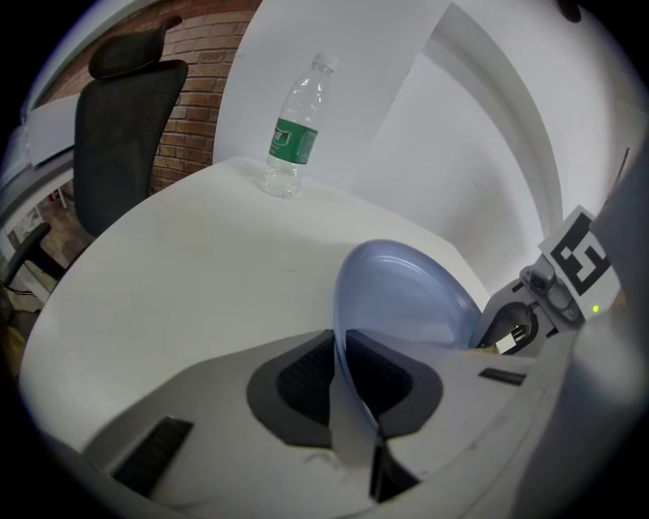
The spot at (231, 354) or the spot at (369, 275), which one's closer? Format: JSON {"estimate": "spot at (231, 354)"}
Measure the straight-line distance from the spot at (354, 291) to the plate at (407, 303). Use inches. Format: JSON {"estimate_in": 3.1}
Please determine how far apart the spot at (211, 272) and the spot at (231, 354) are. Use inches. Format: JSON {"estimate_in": 2.8}
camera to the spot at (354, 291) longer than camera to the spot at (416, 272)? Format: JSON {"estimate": false}
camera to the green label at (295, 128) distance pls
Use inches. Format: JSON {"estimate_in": 6.6}
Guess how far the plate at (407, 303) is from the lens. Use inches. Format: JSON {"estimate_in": 7.0}
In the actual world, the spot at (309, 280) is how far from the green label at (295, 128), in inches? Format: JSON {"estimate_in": 7.8}
